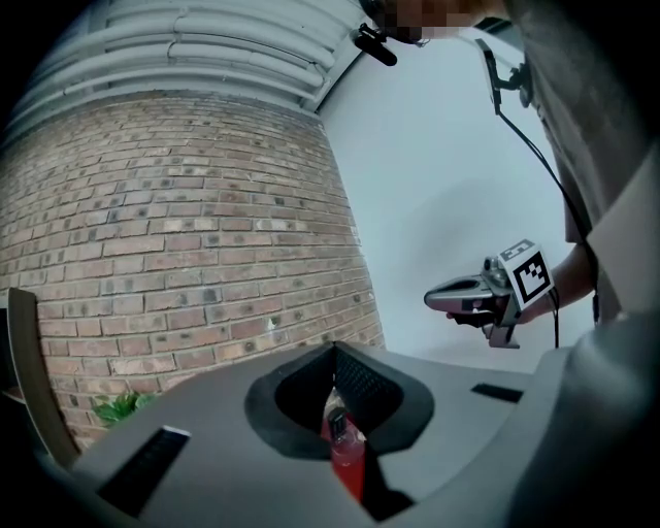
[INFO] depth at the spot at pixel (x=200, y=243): 418 mm.
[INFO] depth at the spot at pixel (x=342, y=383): 91 mm.
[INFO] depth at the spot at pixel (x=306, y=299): 583 mm.
